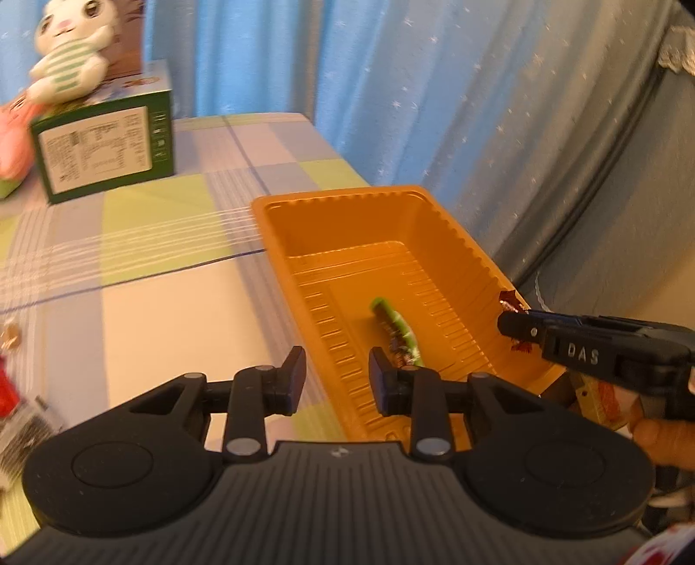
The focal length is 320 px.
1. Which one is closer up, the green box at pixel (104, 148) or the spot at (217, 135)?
the green box at pixel (104, 148)
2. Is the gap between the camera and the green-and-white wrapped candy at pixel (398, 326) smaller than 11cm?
no
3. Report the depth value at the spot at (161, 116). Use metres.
0.33m
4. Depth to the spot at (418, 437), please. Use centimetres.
6cm
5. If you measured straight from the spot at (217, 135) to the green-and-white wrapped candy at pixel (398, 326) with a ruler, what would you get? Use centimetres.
45cm
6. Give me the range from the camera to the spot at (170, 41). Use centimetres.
43cm
